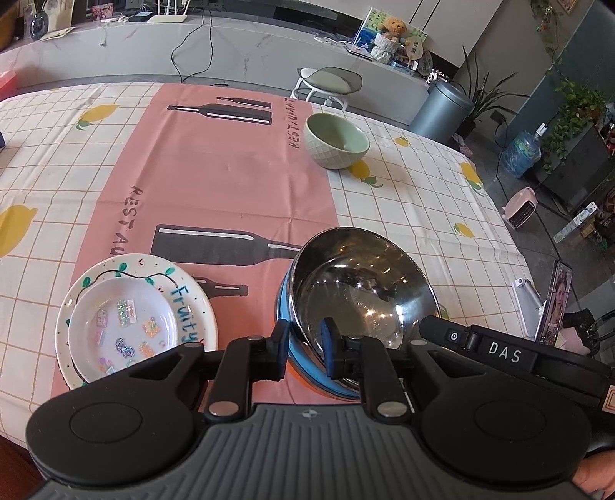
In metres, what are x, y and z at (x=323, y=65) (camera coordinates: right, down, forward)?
(0.073, -0.961, 1.207)

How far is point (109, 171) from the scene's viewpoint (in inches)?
10.94

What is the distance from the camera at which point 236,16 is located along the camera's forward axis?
108.4cm

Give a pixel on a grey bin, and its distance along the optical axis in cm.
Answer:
[442,108], 123.6 cm

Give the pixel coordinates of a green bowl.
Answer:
[336, 142]

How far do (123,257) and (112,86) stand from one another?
40.4 centimetres

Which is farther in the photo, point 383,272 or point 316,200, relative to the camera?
point 316,200

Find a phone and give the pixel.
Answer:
[557,304]

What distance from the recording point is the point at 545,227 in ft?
5.47

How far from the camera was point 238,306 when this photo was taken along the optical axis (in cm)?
25.0

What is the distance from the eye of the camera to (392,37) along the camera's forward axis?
116.7 cm

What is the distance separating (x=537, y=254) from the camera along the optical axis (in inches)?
53.38

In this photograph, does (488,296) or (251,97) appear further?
(251,97)

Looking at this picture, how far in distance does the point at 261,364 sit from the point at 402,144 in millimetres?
543

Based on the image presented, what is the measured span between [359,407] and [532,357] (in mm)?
115

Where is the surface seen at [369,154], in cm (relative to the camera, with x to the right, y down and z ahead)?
(10.3, -17.3, 45.7)

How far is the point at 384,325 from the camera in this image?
19.8 cm

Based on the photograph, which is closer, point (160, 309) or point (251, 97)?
point (160, 309)

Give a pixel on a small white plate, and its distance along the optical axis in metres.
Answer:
(123, 331), 0.187 metres

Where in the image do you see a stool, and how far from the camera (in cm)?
(331,81), 110.1 cm

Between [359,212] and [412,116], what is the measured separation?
1.47m

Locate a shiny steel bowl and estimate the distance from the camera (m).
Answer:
(361, 296), 0.203 m

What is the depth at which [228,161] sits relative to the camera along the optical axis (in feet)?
1.13
